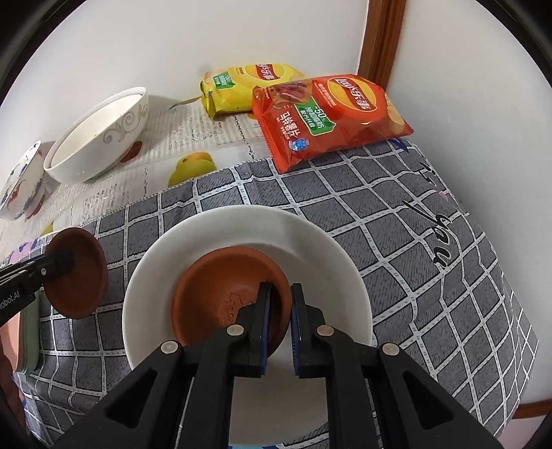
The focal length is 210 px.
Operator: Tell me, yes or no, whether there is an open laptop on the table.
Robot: No, there is no laptop.
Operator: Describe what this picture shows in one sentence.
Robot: A black gripper reaches over a table with patterned coverings, where a brown round item sits in a large white dish, with more dishes and red and yellow packets nearby.
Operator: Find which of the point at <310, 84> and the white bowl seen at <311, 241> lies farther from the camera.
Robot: point at <310, 84>
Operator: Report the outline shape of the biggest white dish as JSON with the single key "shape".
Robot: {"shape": "round"}
